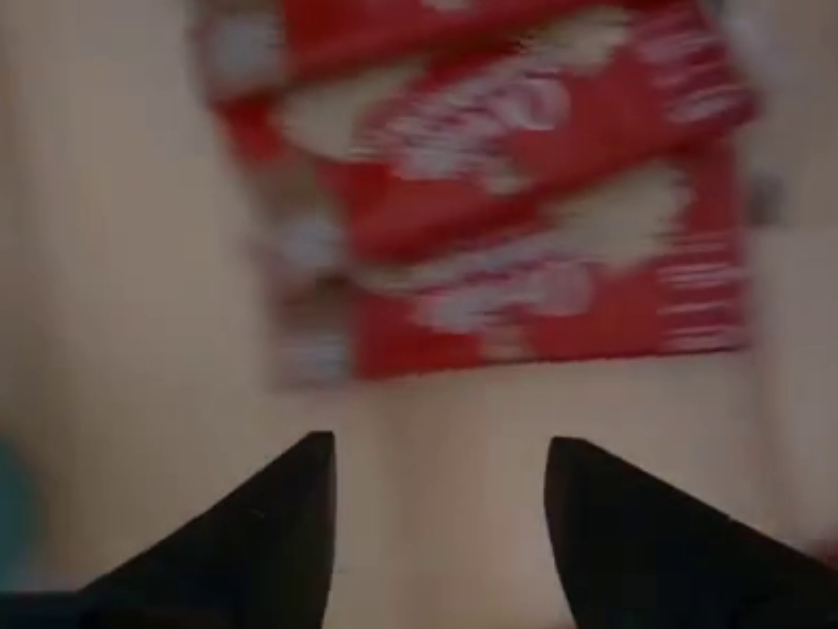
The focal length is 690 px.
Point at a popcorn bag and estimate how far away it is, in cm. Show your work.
Location: (613, 280)
Edges: (358, 277), (743, 245)
Size in the image = √((743 - 358)² + (277 - 245)²) = 386 px
Physical size ≈ 12.2 cm
Depth = focal length · physical size / size in the image = 690 · 12.2 / 386 = 21.8 cm
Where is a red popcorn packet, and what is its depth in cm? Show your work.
Location: (399, 160)
Edges: (257, 202), (734, 69)
Size in the image = √((734 - 257)² + (202 - 69)²) = 495 px
Physical size ≈ 14.7 cm
Depth = focal length · physical size / size in the image = 690 · 14.7 / 495 = 20.5 cm
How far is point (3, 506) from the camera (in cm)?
25.3
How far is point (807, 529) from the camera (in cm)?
24.2
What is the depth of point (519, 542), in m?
0.25
